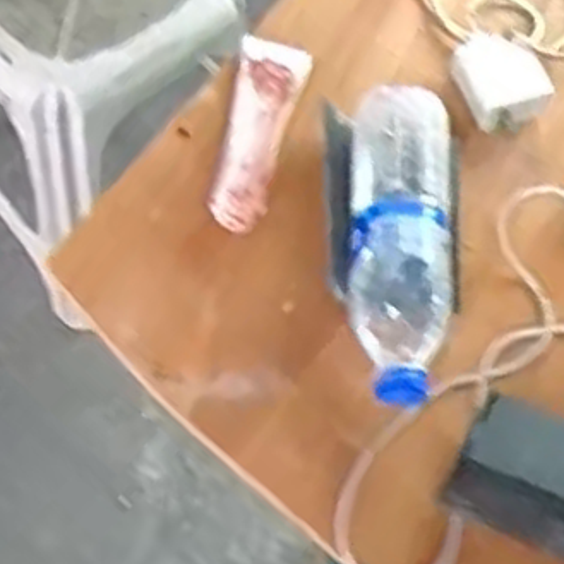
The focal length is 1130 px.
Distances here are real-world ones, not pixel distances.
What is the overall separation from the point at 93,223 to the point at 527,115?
0.309 metres

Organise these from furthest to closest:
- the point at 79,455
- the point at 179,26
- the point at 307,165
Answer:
the point at 79,455 > the point at 179,26 > the point at 307,165

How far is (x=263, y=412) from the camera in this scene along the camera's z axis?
2.241 feet

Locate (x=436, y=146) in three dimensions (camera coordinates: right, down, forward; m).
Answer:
(0.101, -0.089, 0.734)

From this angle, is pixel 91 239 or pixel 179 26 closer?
pixel 91 239

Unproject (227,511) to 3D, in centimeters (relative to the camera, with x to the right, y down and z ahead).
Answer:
(-6.6, 27.1, 139.4)

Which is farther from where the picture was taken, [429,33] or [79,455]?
[79,455]

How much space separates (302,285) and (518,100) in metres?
0.209

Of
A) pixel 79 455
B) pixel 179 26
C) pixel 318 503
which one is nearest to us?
pixel 318 503

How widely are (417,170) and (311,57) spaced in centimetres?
14.8

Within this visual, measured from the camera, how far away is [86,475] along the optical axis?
55.71 inches

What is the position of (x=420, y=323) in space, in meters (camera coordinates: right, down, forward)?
(0.084, 0.024, 0.692)

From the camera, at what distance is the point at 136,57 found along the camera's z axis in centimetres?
116.8

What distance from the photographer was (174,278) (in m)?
0.726

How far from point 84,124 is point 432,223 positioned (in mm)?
614

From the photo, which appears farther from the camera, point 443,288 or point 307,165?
point 307,165

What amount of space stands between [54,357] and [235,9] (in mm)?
515

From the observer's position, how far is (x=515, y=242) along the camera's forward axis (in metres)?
0.754

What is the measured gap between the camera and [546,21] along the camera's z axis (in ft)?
2.773

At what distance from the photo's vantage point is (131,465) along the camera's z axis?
140.9 cm

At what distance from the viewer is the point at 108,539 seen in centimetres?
140.2

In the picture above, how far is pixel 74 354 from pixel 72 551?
233 millimetres

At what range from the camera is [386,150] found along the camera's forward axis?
72.7cm
